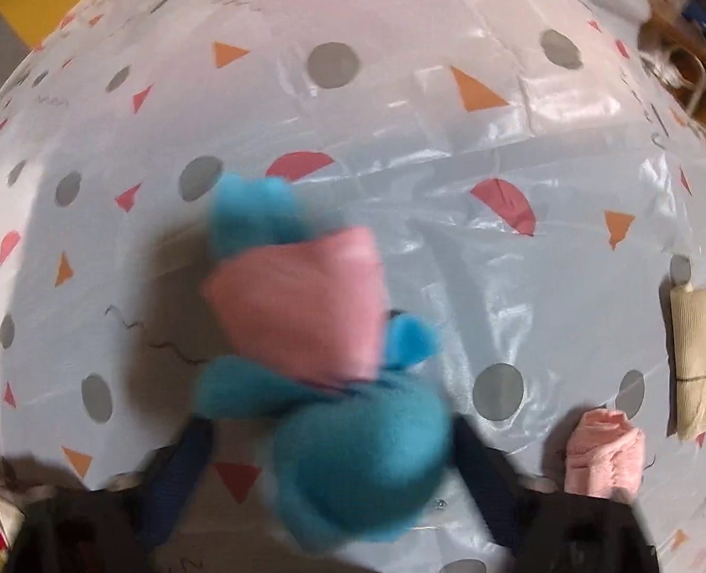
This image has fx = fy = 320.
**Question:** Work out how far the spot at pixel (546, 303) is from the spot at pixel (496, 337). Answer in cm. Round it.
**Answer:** 3 cm

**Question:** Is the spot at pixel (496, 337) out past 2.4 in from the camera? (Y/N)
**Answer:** Y

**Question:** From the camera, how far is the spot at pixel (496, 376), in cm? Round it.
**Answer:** 14 cm

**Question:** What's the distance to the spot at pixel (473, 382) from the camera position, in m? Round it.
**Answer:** 0.14 m

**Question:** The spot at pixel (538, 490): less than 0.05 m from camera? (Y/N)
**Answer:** N

